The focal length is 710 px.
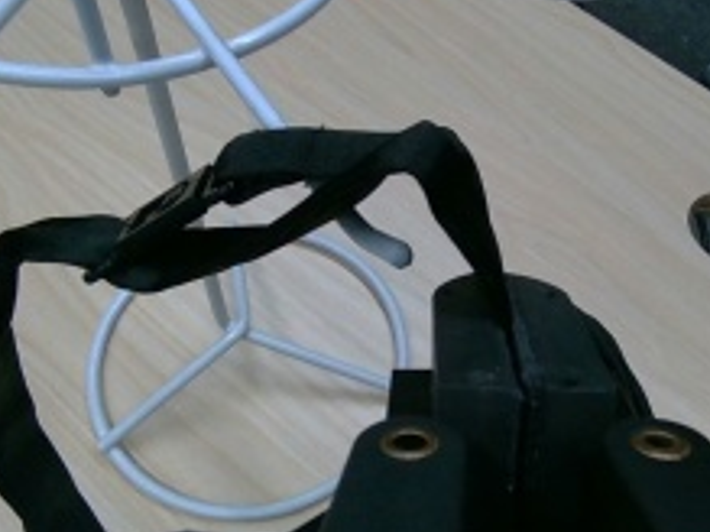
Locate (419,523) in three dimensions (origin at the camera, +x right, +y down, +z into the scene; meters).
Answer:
(0.006, 0.022, 0.060)

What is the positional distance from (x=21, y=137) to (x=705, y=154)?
369 mm

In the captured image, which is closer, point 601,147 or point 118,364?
point 118,364

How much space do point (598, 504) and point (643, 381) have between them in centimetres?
26.4

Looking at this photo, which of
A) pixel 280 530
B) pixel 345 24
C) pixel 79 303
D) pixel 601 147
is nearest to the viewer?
pixel 280 530

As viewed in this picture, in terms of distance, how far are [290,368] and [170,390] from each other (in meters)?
0.052

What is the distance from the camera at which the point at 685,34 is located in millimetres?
1363

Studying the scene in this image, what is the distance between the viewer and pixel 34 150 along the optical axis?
0.374 meters

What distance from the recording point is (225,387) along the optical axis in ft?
1.015

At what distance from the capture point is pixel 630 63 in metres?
0.424

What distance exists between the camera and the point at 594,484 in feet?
0.240

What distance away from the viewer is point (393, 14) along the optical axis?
438 mm

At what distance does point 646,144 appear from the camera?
1.276ft

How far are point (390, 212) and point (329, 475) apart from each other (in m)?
0.136

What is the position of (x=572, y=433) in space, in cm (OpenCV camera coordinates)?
(2.5, 1.9, 7.7)

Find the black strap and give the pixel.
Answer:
[238,215]

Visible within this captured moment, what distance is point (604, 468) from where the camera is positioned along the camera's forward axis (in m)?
0.069

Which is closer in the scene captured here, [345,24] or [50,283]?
[50,283]
